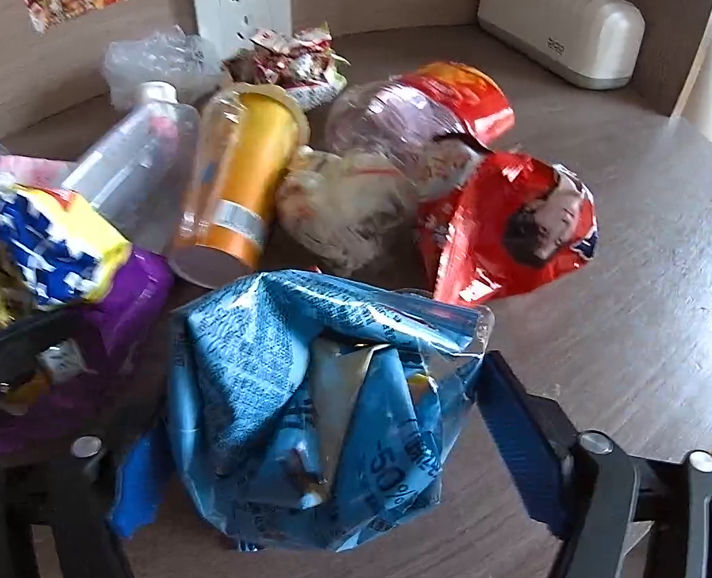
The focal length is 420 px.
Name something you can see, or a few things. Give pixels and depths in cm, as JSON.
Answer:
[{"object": "brown table", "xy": [646, 284], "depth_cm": 18.6}]

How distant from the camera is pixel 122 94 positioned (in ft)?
0.796

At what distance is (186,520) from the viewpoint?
119 millimetres

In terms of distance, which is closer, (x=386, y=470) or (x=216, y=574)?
(x=386, y=470)

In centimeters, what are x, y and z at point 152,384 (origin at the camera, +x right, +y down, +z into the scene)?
(-8.0, 4.0, 14.8)

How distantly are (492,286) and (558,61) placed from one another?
0.975 feet

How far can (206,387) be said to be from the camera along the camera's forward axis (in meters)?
0.082

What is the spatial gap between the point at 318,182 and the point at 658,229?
21.4 centimetres

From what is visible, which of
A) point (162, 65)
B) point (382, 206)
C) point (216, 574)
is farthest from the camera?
point (162, 65)

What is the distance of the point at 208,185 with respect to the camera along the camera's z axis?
15.7cm

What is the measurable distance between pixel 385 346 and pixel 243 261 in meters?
0.081

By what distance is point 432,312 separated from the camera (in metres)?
0.104

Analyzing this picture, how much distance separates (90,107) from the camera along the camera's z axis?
274 mm

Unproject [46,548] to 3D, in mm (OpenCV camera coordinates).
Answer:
(-115, 103, 101)

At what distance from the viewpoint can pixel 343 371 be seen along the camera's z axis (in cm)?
9.0

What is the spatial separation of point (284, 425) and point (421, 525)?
2.92 inches

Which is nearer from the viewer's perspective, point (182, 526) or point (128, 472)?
point (128, 472)

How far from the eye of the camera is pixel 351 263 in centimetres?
16.8
